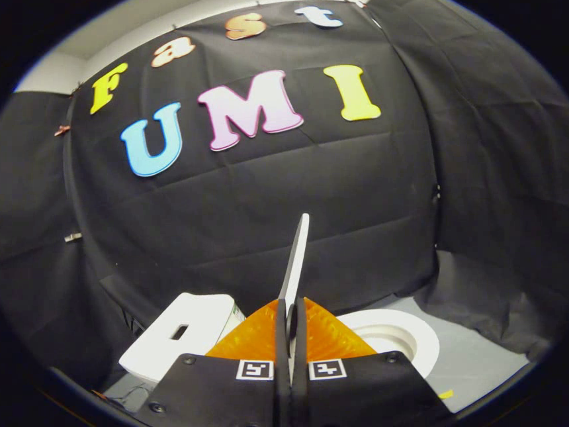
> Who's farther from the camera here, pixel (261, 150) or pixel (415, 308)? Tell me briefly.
As for pixel (261, 150) and pixel (415, 308), the farther away is pixel (415, 308).
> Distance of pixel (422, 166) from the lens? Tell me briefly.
The estimated depth of pixel (422, 166) from the camera is 0.775m.
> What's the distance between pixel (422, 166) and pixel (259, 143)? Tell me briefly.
Pixel (422, 166) and pixel (259, 143) are 0.686m apart.
